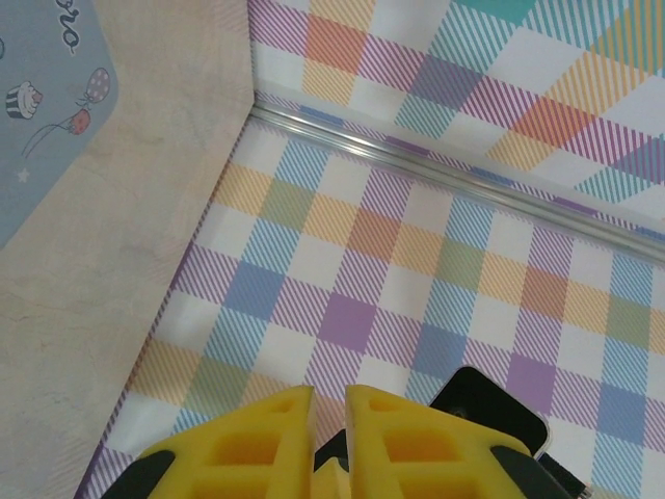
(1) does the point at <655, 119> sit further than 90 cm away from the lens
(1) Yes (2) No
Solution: 2
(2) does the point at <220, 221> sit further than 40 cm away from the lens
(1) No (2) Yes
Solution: 2
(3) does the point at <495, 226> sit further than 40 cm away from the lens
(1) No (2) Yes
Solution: 2
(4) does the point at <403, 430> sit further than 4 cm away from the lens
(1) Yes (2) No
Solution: 1
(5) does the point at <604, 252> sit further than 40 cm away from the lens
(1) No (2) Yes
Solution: 2
